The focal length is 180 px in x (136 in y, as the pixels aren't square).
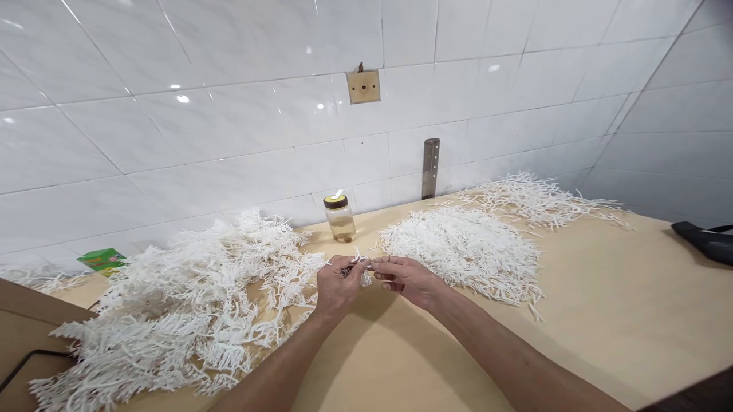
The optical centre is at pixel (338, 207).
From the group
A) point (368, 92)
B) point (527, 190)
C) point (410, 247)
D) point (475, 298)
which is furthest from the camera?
point (527, 190)

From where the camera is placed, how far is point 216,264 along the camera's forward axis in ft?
1.328

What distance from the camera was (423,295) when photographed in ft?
0.896

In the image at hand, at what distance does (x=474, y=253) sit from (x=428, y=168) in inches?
16.68

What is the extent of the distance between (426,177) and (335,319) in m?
0.669

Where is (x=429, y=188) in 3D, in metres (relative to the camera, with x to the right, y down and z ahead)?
(0.363, -0.100, 0.725)

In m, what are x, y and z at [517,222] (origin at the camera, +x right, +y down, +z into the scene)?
(0.514, 0.060, 0.522)

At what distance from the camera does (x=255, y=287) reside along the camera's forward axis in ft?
1.433

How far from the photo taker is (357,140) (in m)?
0.561

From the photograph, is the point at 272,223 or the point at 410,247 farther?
the point at 272,223

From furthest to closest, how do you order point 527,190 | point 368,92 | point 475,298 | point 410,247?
1. point 527,190
2. point 368,92
3. point 410,247
4. point 475,298

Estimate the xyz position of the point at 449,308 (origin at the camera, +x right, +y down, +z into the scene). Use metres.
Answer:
(0.156, 0.188, 0.253)

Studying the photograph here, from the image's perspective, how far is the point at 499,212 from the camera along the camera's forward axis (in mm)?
577

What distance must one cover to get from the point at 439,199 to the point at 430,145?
27.1 cm

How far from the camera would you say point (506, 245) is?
16.00 inches

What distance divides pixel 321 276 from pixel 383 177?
1.633 feet

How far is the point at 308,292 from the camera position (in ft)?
1.293

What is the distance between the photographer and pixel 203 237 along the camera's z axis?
45.7 cm

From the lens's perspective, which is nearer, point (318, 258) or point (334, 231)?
point (318, 258)

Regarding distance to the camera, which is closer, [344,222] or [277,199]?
[344,222]

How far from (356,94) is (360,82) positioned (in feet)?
0.109

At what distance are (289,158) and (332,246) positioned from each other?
1.238 feet

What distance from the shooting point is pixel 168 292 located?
13.88 inches
